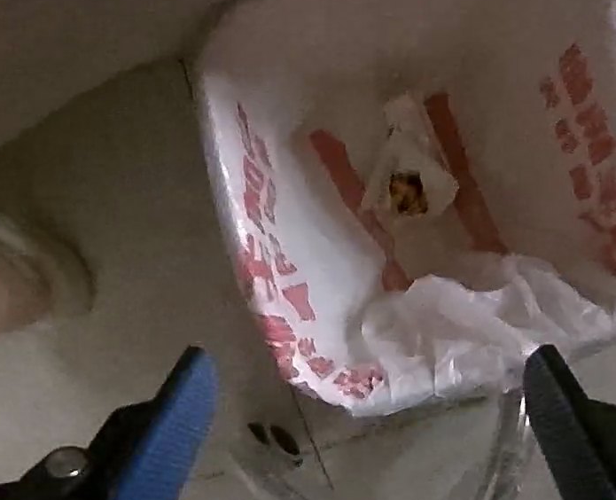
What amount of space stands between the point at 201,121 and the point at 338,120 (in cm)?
19.2

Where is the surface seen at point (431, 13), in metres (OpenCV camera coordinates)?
(0.070, -0.137, 0.289)

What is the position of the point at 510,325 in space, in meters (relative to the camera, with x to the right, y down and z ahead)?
(0.106, 0.041, 0.272)

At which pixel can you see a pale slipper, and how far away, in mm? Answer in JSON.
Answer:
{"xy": [64, 265], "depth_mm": 478}

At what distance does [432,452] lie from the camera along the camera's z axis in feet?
1.66

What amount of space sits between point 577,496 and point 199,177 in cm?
42.8

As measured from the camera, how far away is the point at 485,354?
0.863 feet

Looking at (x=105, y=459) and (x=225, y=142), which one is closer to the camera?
(x=105, y=459)

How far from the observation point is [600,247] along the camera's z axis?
0.965 ft

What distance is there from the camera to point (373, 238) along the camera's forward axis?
427 millimetres

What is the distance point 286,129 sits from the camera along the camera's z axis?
1.228 ft

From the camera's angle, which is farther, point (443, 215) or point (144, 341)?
point (144, 341)

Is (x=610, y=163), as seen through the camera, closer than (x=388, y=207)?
Yes

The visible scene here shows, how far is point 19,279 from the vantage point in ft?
1.42

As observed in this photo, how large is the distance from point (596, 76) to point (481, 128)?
0.15 m

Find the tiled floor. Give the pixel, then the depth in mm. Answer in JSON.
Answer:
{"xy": [127, 185], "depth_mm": 474}

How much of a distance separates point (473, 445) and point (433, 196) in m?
0.26

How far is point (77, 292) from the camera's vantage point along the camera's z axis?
481 millimetres

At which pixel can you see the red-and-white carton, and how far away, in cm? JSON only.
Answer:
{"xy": [446, 167], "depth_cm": 44.1}

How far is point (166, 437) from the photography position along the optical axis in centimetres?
9.5
